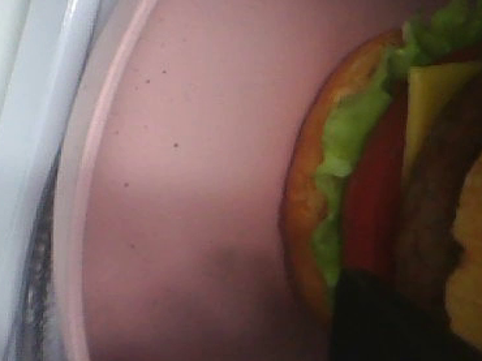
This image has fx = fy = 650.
In 3D, how far are the fingertips from the burger near x=411, y=181? Answer in cm. Number only.
7.3

For alignment with the pink plate near x=189, y=181, is a left correction of the hand required?
No.

how far in front of the tool tip is the pink plate near x=189, y=181, along the approach
Answer in cm. Number only.
5.4

